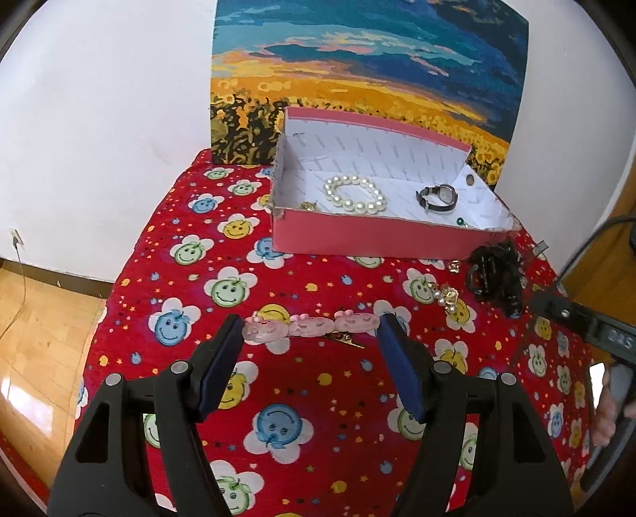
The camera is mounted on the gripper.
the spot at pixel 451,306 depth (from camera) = 7.5 inches
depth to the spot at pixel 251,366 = 5.8 inches
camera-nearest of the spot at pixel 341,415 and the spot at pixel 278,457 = The spot at pixel 278,457
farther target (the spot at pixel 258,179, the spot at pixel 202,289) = The spot at pixel 258,179
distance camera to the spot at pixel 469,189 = 12.3 inches
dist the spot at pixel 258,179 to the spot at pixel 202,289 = 7.0 inches
